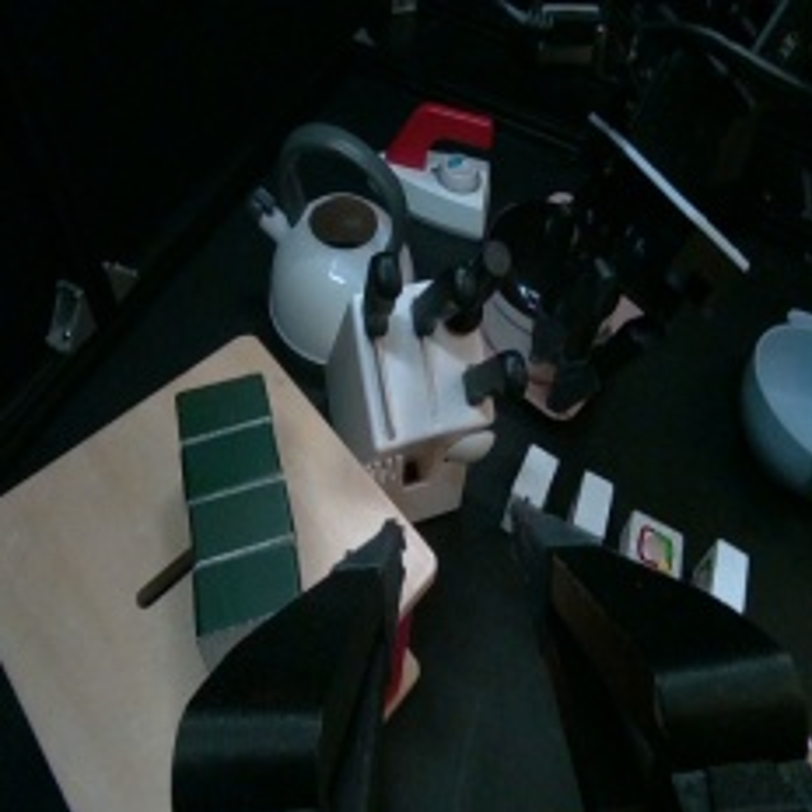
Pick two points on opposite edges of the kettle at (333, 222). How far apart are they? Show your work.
True size ≈ 12.2 cm
Edges: (269, 284), (391, 168)
Size in the image = √((391 - 269)² + (284 - 168)²) = 168 px
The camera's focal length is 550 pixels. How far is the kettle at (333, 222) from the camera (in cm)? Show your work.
Depth = focal length · true size / size in the image = 550 · 12.2 / 168 = 39.9 cm
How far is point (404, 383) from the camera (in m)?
0.294
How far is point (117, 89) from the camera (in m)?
0.388
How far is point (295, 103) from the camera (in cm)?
57.0
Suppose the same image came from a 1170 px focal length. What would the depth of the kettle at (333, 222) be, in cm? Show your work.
Depth = focal length · true size / size in the image = 1170 · 12.2 / 168 = 85.0 cm
